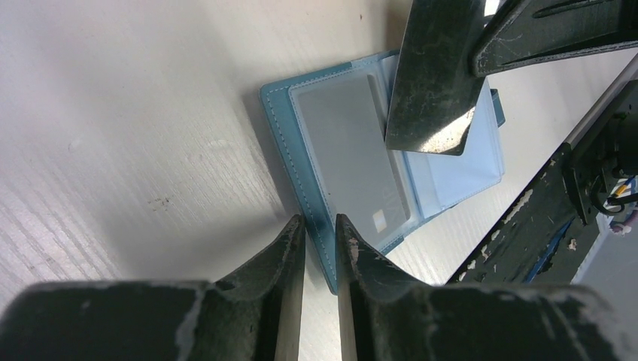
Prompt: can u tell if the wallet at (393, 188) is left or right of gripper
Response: right

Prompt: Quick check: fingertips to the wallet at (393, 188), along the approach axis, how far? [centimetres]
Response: 2.9 cm

